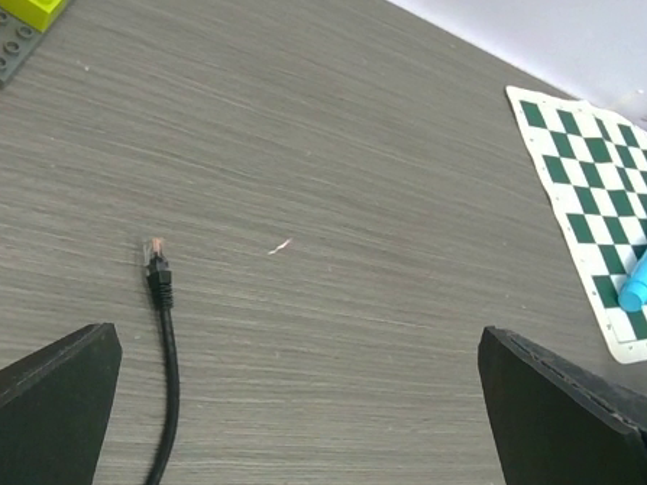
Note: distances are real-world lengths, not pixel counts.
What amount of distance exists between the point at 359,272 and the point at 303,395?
0.114 m

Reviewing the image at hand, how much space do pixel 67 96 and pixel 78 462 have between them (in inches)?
12.84

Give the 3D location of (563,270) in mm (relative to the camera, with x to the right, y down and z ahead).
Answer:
(243, 28, 637)

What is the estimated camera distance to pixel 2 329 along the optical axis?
313 millimetres

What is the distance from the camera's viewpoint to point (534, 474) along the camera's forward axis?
0.377 ft

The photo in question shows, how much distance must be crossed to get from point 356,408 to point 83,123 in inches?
10.10

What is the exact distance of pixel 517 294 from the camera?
575 millimetres

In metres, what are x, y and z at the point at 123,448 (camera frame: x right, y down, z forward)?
(-0.105, 0.108, 0.321)

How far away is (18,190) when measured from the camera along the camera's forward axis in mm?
350

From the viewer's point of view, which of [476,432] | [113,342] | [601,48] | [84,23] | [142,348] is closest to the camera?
[113,342]

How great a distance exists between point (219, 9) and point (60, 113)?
184 millimetres

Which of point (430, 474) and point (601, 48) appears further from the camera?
point (601, 48)

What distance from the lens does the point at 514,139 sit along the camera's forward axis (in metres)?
0.695

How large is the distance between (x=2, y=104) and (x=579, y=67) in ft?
2.325

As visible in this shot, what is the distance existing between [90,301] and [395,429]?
220 millimetres

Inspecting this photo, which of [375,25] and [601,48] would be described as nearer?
[375,25]

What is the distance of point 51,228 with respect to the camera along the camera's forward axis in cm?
35.1

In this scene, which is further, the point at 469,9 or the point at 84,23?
the point at 469,9

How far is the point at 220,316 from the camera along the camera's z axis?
0.389 metres

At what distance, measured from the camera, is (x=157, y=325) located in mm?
362

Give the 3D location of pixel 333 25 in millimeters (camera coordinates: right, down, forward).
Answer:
(9, -204, 594)

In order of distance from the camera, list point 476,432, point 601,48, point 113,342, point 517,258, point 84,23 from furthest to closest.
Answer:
point 601,48 > point 517,258 > point 476,432 > point 84,23 > point 113,342

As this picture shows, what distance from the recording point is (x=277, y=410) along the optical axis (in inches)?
15.09
